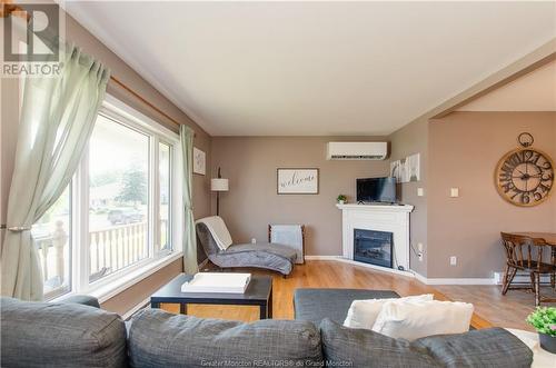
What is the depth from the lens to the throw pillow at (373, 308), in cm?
122.8
